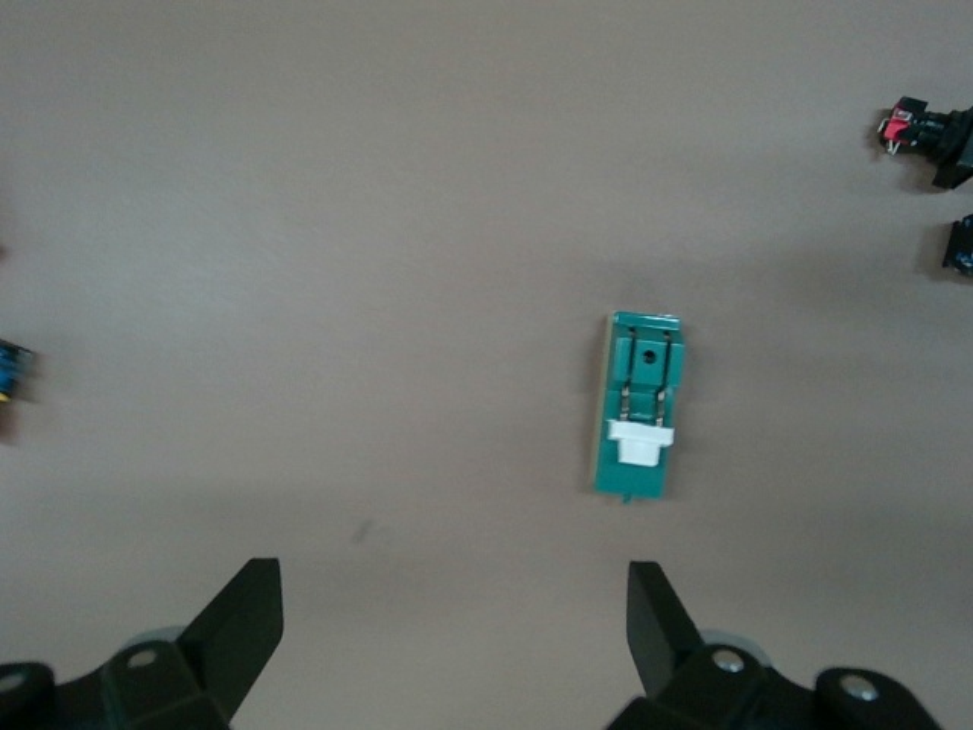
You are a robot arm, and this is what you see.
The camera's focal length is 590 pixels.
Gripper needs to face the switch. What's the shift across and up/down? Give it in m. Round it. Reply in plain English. Move the gripper 0.10 m right and 0.02 m up.
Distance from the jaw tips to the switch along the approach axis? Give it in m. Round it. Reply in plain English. 0.22 m ahead.
